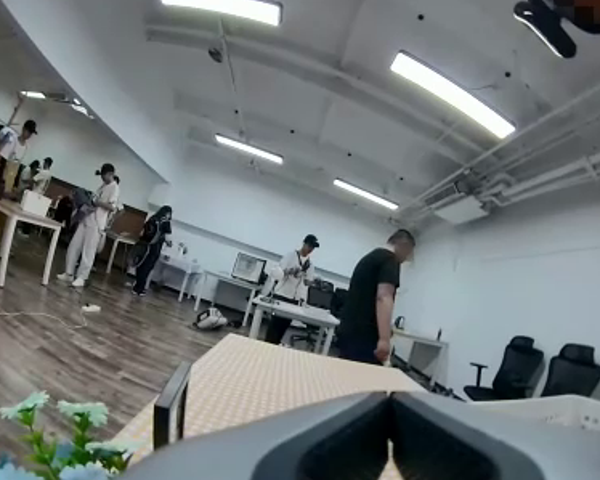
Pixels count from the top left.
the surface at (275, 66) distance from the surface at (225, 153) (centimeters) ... 276
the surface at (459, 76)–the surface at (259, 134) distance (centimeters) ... 345
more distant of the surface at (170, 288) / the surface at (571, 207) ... surface at (170, 288)
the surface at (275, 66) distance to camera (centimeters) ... 281
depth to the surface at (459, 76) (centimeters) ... 201
